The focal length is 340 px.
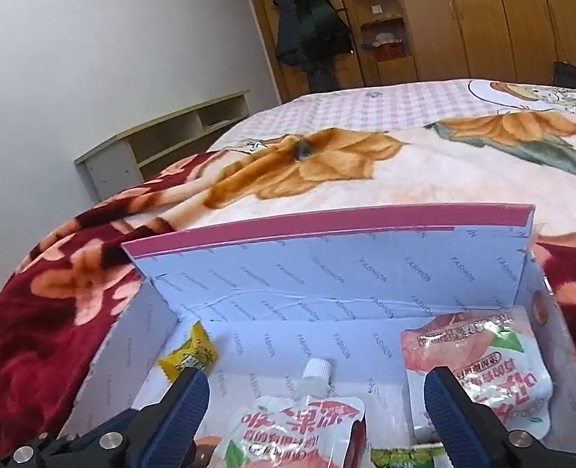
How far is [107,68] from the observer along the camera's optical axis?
1546 millimetres

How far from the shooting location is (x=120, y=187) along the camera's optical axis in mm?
1415

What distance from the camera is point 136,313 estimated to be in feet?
0.80

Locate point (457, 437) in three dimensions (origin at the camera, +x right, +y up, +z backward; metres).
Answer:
(0.045, -0.054, -0.070)

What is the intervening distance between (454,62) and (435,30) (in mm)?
291

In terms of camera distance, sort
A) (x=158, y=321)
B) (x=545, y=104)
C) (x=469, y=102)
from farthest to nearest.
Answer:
1. (x=469, y=102)
2. (x=545, y=104)
3. (x=158, y=321)

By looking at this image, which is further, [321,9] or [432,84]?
[321,9]

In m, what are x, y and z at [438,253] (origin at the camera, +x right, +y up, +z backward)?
(0.081, -0.009, -0.170)

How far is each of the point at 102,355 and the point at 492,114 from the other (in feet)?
2.41

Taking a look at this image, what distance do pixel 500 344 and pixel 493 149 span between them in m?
0.42

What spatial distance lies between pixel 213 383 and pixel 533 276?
213 millimetres

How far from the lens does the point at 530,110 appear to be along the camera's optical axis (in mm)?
520

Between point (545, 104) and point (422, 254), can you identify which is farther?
point (545, 104)

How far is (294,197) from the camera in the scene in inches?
18.48

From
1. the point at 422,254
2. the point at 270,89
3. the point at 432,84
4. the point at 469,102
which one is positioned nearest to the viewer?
the point at 422,254

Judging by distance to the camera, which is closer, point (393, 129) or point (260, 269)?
point (260, 269)

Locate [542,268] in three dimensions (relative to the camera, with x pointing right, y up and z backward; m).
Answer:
(0.179, -0.018, -0.188)

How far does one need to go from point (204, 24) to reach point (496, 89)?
244.6 centimetres

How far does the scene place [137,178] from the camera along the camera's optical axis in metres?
1.36

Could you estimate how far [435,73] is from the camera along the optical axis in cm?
226.0

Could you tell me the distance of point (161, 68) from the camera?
1.92 m

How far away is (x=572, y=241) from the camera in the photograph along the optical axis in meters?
0.23

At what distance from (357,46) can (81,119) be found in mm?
2452
